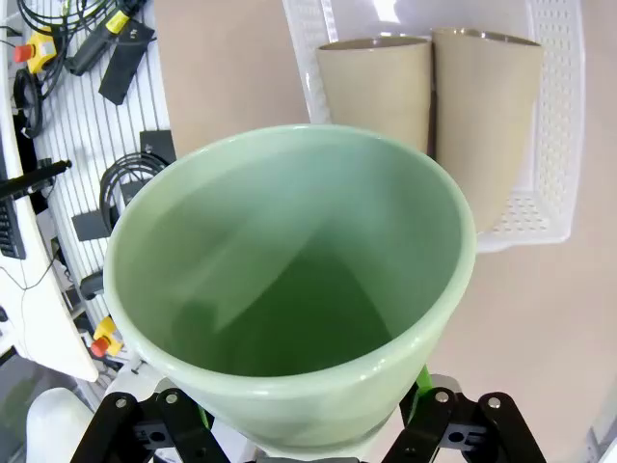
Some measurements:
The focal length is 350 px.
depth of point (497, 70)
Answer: around 18.2 cm
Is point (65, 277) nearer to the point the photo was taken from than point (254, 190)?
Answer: nope
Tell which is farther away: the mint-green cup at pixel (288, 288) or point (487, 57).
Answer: point (487, 57)
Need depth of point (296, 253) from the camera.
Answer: around 13.4 cm
